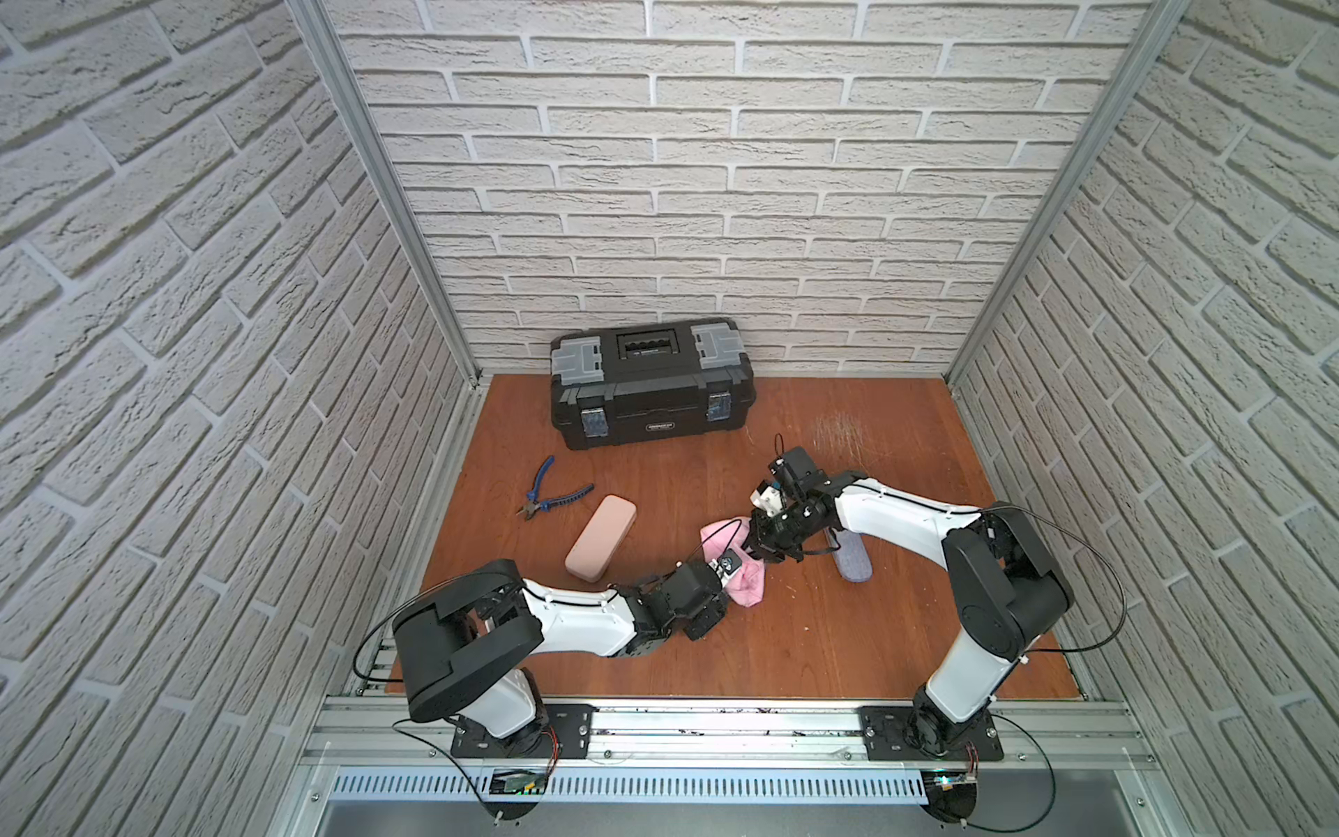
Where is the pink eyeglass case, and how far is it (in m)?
(595, 552), 0.918 m
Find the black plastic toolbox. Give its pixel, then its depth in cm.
(617, 383), 97.2 cm
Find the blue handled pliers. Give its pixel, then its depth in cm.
(533, 503), 98.5 cm
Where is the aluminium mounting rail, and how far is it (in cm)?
(1071, 736), 77.3 cm
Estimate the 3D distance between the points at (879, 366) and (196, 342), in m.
1.243
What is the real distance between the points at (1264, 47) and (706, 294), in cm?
83.0
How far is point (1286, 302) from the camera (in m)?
0.562
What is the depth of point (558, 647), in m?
0.535
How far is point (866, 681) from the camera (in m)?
0.810
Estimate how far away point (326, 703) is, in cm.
78.4
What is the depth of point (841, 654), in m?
0.832
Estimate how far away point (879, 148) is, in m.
0.867
